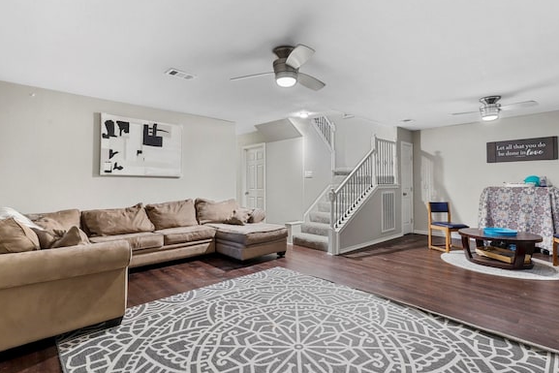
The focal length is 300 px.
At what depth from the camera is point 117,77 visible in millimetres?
3605

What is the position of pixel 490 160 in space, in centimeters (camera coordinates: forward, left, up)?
(574, -415, 52)

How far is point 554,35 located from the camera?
2.44 meters

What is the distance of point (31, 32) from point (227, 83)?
6.37ft

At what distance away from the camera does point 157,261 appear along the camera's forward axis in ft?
13.3

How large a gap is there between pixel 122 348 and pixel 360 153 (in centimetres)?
644

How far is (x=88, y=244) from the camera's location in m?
2.35

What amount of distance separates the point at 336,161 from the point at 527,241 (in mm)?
3938

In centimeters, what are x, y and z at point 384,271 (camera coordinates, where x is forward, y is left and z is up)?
(387, -137, -111)

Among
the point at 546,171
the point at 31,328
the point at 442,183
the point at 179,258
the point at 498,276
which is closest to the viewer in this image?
the point at 31,328

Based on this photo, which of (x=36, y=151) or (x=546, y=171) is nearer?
(x=36, y=151)

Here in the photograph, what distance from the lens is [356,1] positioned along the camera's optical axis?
2050mm

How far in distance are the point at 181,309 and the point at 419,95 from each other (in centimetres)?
407

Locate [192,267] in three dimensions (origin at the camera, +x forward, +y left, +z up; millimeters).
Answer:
(4132, 1195, -1115)

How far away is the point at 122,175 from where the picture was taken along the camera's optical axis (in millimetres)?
4664

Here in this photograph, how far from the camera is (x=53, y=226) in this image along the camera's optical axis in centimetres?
350

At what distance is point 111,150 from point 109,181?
1.56ft

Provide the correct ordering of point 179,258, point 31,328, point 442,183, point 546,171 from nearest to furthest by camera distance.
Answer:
point 31,328 < point 179,258 < point 546,171 < point 442,183

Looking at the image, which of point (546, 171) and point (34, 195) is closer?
point (34, 195)

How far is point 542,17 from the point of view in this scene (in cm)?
220

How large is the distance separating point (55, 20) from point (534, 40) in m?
4.00

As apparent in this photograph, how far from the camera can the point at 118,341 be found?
2.20 m

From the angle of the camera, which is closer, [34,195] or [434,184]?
[34,195]
